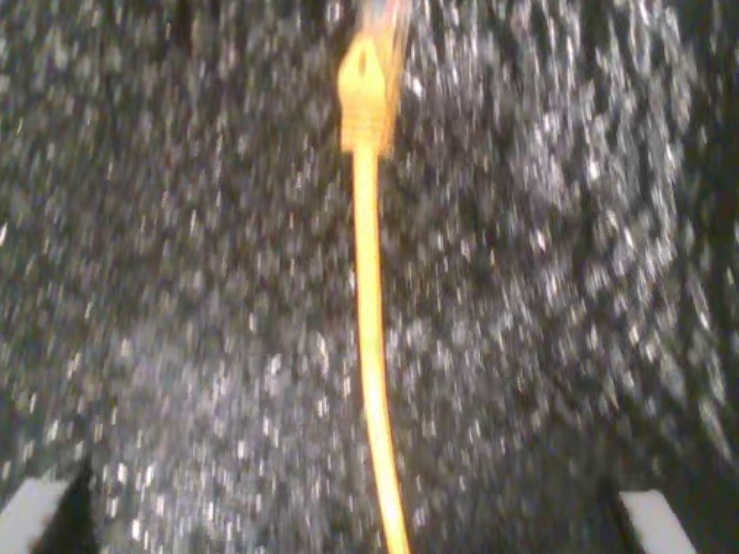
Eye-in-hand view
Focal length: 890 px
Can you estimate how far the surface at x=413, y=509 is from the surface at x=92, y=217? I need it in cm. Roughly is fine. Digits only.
12
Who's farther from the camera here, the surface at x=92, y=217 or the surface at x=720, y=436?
surface at x=720, y=436
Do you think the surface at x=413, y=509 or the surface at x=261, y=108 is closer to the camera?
surface at x=261, y=108
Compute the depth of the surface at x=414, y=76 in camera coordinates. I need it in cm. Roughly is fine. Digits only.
22
